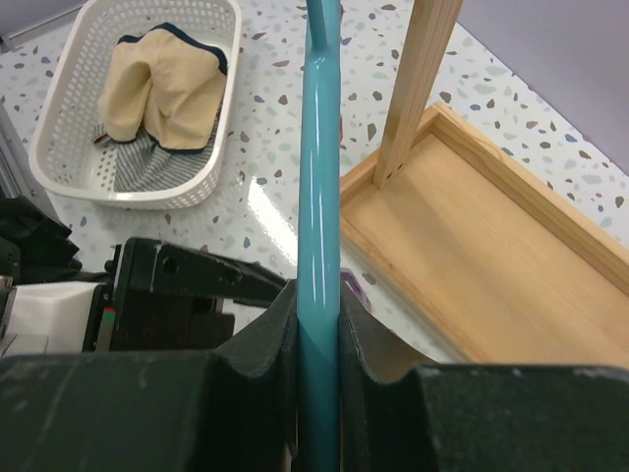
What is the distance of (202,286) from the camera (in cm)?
17.6

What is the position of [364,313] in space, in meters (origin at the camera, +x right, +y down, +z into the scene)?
(0.011, 0.019, 0.105)

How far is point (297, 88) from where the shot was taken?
0.61 m

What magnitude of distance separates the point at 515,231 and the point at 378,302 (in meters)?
0.21

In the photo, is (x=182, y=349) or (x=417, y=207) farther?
(x=417, y=207)

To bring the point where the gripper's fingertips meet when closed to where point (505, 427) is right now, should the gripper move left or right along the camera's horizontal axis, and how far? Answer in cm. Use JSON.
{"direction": "right", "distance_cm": 1.6}

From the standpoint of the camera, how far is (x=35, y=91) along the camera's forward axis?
613 mm

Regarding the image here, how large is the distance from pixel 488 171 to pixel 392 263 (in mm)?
190

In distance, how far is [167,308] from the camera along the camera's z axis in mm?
182

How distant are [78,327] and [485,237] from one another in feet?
1.59

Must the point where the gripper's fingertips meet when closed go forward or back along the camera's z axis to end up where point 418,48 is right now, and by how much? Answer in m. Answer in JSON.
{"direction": "forward", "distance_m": 0.168}

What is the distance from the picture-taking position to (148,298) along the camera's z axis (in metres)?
0.17

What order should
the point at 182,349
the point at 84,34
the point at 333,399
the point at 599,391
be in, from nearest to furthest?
the point at 599,391
the point at 333,399
the point at 182,349
the point at 84,34

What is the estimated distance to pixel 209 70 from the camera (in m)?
0.51

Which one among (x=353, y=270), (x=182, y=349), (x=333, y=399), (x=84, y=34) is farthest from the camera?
(x=84, y=34)

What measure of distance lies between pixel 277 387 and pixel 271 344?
0.062 ft

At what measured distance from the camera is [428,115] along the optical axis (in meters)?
0.53

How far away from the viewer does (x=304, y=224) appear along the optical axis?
10.8 centimetres

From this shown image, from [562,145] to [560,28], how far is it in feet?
0.52

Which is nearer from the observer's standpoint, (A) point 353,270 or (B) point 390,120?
(B) point 390,120

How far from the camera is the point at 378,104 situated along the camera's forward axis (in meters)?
0.60

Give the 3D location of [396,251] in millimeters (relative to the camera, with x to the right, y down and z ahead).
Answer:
(98, 12, 512)

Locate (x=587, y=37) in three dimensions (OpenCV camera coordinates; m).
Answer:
(0.347, -0.267, 0.500)

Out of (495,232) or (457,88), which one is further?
(457,88)

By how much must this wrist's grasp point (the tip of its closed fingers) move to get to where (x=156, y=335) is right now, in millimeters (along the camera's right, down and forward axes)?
(-75, 25, 28)

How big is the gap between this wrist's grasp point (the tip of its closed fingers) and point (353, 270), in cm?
36.2

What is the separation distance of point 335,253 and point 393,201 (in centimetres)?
44.3
